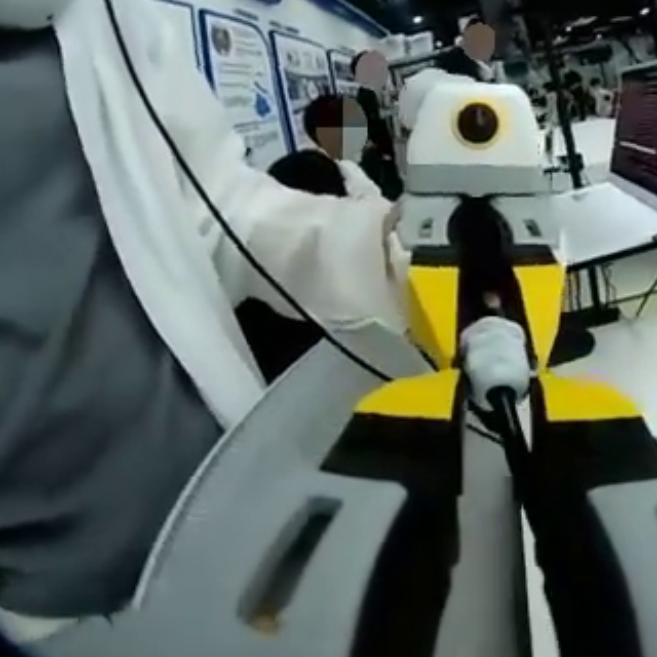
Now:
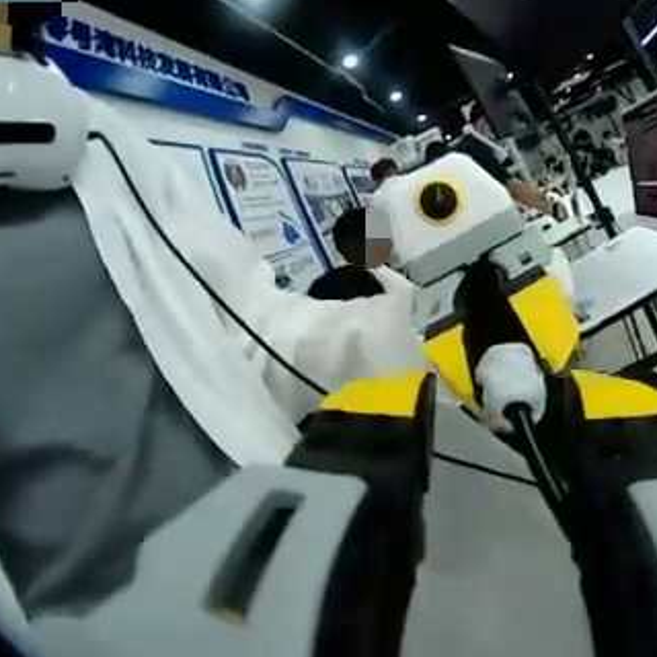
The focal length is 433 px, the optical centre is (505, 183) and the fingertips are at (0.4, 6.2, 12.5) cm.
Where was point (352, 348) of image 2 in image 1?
[309, 242]
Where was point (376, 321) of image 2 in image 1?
[343, 222]
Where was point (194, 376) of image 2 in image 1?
[143, 248]
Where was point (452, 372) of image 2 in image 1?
[430, 317]
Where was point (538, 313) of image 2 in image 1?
[539, 296]
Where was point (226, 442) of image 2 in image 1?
[164, 324]
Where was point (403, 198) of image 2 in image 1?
[439, 107]
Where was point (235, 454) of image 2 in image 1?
[171, 340]
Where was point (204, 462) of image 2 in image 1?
[139, 346]
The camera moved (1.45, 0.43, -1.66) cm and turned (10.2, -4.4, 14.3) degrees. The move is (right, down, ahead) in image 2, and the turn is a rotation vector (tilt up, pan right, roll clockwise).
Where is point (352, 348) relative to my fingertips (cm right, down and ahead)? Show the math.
In image 1: (309, 242)
Lens distortion: too large to triangulate
Estimated depth ≈ 33.6 cm
Right of the camera ≈ -13.2 cm
Down from the camera ≈ 14.2 cm
From the fingertips = (right, down, depth) - fingertips = (-13.2, 14.2, 33.6) - (0.4, 6.2, 12.5) = (-13.6, 8.0, 21.1) cm
Is that point where the fingertips would close? no
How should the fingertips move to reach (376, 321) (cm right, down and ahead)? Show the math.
In image 1: (343, 222)
Lens distortion: too large to triangulate
Estimated depth ≈ 35.4 cm
Right of the camera ≈ -11.3 cm
Down from the camera ≈ 12.1 cm
From the fingertips = (right, down, depth) - fingertips = (-11.3, 12.1, 35.4) - (0.4, 6.2, 12.5) = (-11.7, 5.9, 22.9) cm
Is that point where the fingertips would close? no
